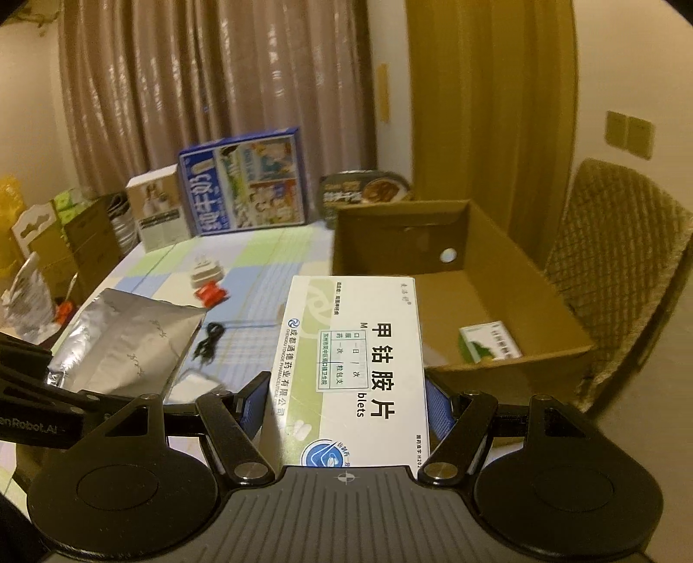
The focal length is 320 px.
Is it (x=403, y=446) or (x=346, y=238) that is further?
(x=346, y=238)

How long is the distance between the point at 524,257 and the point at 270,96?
1.50 meters

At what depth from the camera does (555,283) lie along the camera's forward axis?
79.1cm

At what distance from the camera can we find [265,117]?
1.41 meters

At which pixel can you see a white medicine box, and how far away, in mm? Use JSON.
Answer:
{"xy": [355, 368], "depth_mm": 132}

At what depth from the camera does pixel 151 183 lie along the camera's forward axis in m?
0.63

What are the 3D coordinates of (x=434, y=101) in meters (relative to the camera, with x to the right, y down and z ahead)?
(0.217, -0.481, 0.659)

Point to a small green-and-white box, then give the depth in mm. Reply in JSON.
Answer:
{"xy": [489, 341], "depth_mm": 351}

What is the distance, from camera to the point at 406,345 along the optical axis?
0.452ft

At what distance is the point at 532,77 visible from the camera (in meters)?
0.59

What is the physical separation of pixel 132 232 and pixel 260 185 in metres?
1.23

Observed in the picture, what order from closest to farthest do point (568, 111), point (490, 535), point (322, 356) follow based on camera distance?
1. point (490, 535)
2. point (322, 356)
3. point (568, 111)

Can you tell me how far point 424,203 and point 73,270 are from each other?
1332mm

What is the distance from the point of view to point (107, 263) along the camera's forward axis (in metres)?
1.22

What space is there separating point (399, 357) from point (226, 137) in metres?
1.63

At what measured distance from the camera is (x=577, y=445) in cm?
5.5

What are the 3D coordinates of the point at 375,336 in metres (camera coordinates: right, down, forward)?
(0.013, 0.016, 0.142)

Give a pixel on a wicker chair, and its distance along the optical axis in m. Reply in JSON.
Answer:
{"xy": [619, 269], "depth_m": 0.530}

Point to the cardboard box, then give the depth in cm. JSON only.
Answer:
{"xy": [497, 298], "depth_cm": 40.1}

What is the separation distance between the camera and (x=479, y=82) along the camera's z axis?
2.031 ft

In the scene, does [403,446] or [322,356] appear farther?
[322,356]
